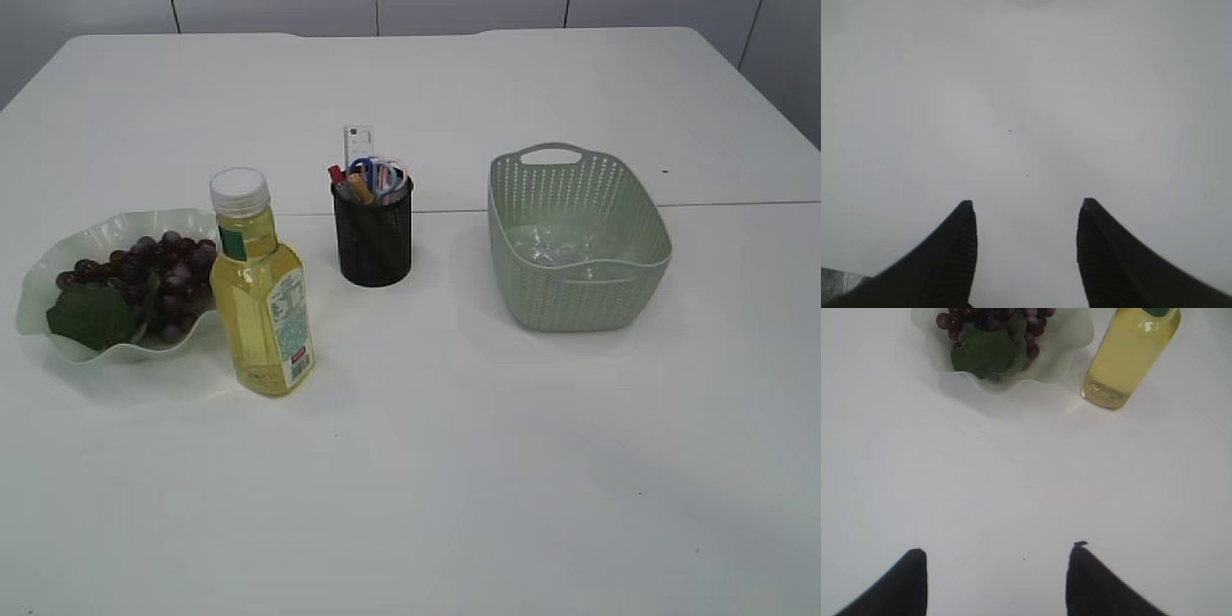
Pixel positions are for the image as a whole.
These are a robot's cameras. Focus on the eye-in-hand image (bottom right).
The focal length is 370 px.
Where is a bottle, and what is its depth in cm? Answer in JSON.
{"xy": [1131, 354], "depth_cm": 38.2}
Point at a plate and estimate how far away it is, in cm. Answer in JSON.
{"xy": [1066, 354], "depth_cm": 44.3}
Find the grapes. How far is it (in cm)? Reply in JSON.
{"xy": [995, 320], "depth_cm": 41.9}
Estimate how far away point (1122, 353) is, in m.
0.387
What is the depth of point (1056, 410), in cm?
46.2
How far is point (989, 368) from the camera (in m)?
0.440
